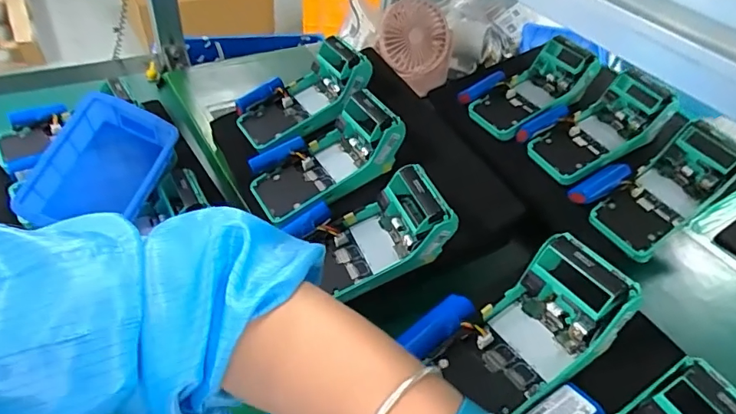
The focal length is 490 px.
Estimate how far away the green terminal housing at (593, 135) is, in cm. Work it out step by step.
Endpoints: (547, 174), (662, 88)
Real size ≈ 18.0 cm
Size in the image = sqrt((662 - 547)^2 + (174 - 88)^2) = 144 px
Distance from the camera = focal length * real size / size in the image = 490 * 18.0 / 144 = 61.2 cm
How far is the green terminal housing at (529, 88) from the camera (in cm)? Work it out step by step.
Endpoints: (487, 132), (588, 51)
Real size ≈ 17.9 cm
Size in the image = sqrt((588 - 487)^2 + (132 - 51)^2) = 129 px
Distance from the camera = focal length * real size / size in the image = 490 * 17.9 / 129 = 68.0 cm
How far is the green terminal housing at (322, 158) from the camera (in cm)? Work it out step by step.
Endpoints: (259, 206), (399, 117)
Real size ≈ 18.2 cm
Size in the image = sqrt((399 - 259)^2 + (206 - 117)^2) = 166 px
Distance from the camera = focal length * real size / size in the image = 490 * 18.2 / 166 = 53.7 cm
